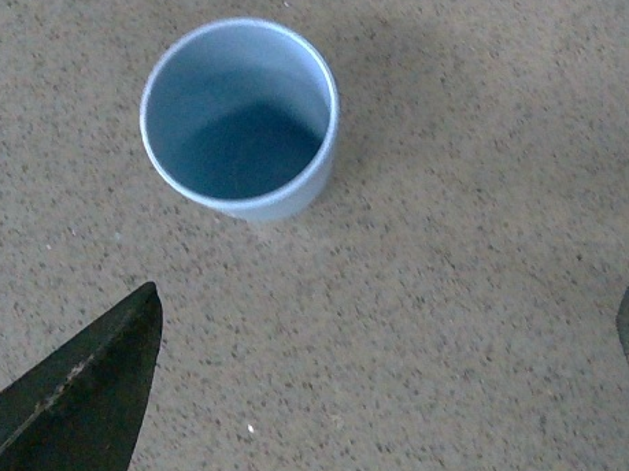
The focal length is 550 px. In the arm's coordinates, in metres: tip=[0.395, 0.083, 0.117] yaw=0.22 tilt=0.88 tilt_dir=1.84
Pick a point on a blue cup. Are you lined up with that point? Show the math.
Blue cup: pixel (240, 119)
Going straight down, the gripper lands at: (363, 359)
Error right in the picture ≈ -0.067 m
Error up in the picture ≈ 0.121 m
Picture right, in the arm's axes = (cos(yaw), sin(yaw)) = (cos(0.22), sin(0.22)) = (0.976, 0.218)
Picture up, in the arm's axes = (-sin(yaw), cos(yaw)) = (-0.218, 0.976)
Move = error right × picture right + error up × picture up = -0.067 × (0.976, 0.218) + 0.121 × (-0.218, 0.976) = (-0.092, 0.103) m
Goal = tip + move = (0.395, 0.083) + (-0.092, 0.103) = (0.303, 0.186) m
Length of the move = √((-0.092)² + 0.103²) = 0.138 m
Lined up (within 0.02 m)? 0.138 ≥ 0.02, so no
